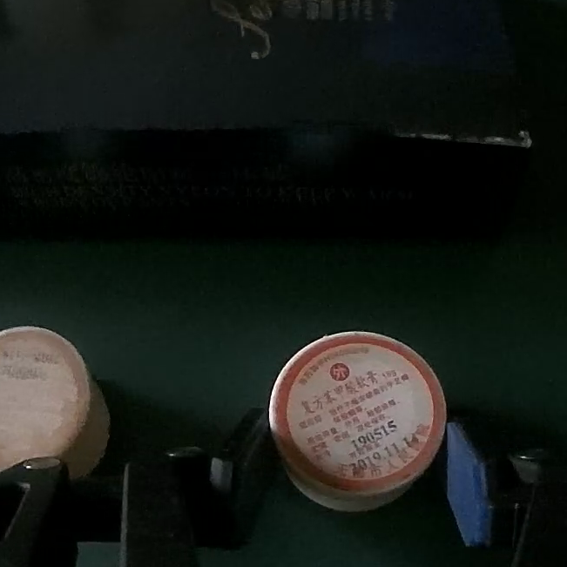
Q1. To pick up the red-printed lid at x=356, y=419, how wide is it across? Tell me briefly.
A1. About 3.8 centimetres, judging by the image.

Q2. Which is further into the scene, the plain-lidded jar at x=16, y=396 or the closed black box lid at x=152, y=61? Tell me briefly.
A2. The closed black box lid, by depth.

